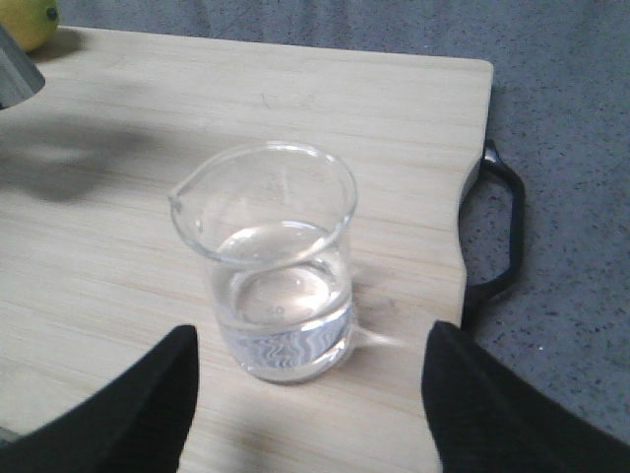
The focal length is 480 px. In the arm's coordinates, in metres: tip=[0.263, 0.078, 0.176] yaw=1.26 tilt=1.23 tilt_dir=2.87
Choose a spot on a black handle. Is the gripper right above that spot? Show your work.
Black handle: at (517, 232)
Going straight down, the gripper lands at: (336, 436)
Offset right in the image ≈ 0.082 m
Offset up in the image ≈ 0.087 m
Image right, in the arm's axes = (cos(yaw), sin(yaw)) = (cos(1.26), sin(1.26)) = (0.306, 0.952)
Image up, in the arm's axes = (-sin(yaw), cos(yaw)) = (-0.952, 0.306)
Move = offset right × image right + offset up × image up = 0.082 × (0.306, 0.952) + 0.087 × (-0.952, 0.306) = (-0.058, 0.105) m
New position = tip + move = (0.263, 0.078) + (-0.058, 0.105) = (0.205, 0.183) m
Distance to move = √((-0.058)² + 0.105²) = 0.120 m
Lined up (within 0.02 m)? 0.120 ≥ 0.02, so no
